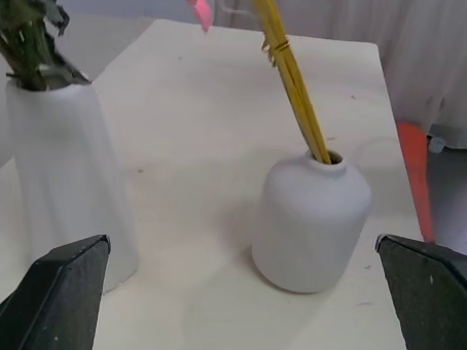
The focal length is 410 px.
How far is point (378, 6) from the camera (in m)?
1.05
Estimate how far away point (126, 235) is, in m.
0.27
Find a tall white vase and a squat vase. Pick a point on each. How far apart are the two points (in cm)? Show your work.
Tall white vase: at (67, 178), depth ≈ 22.2 cm
Squat vase: at (309, 222), depth ≈ 23.9 cm
Offset across the image ≈ 13.9 cm
Depth offset = 23.9 - 22.2 = 1.7 cm
Distance = √(offset across the image² + depth offset²) = √(13.9² + 1.7²) = 14.0 cm
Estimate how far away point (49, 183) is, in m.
0.22
